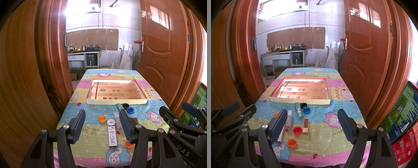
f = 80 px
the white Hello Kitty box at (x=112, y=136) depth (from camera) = 226 millimeters
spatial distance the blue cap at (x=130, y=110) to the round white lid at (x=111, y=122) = 112 millimeters
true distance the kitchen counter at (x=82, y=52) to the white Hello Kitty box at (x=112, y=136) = 1776 millimeters
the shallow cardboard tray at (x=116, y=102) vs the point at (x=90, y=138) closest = the point at (x=90, y=138)
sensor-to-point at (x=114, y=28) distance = 1701 millimeters
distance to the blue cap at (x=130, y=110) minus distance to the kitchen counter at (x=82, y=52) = -1284 millimeters
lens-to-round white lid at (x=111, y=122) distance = 277 millimeters
